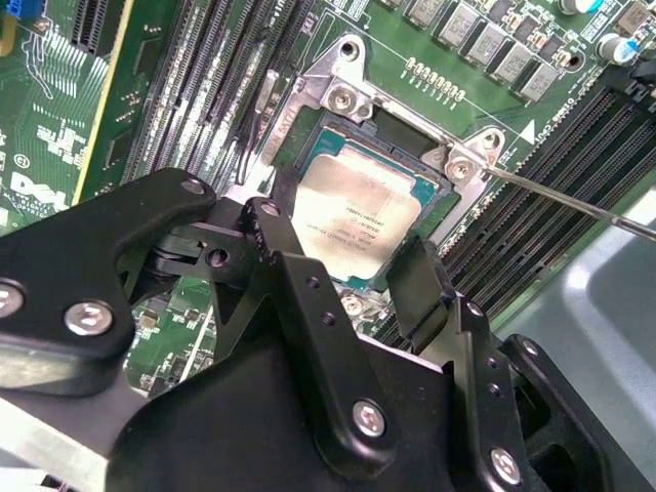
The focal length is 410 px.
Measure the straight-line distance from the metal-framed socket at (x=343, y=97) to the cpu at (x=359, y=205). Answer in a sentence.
A string stretched from the metal-framed socket at (x=343, y=97) to the cpu at (x=359, y=205) would measure 37 mm.
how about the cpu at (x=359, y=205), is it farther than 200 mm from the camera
No
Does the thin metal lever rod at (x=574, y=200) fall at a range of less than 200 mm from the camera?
Yes
